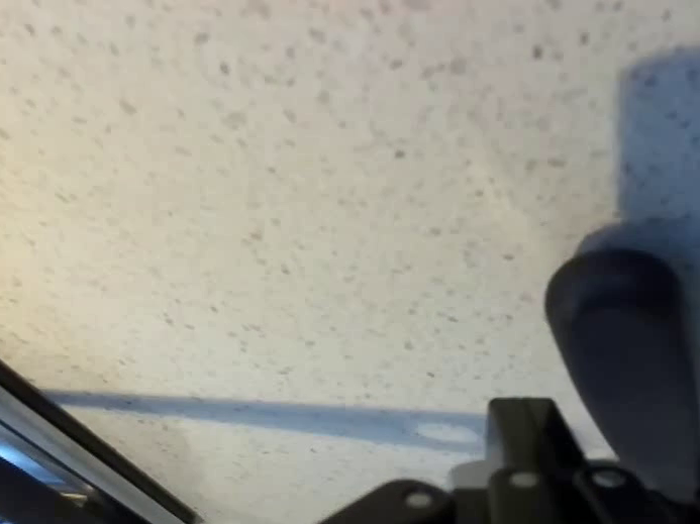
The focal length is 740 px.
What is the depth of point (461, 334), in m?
0.205
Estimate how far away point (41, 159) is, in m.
0.174
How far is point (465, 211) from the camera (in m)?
0.162
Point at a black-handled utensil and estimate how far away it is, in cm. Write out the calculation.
Position in the image: (631, 343)
Edges: (574, 386), (694, 365)
Apparent size = √((694 − 574)² + (386 − 365)²) = 122 px
Physical size ≈ 2.8 cm
Distance from the camera = focal length × physical size ÷ apparent size = 740 × 2.8 ÷ 122 = 17.0 cm
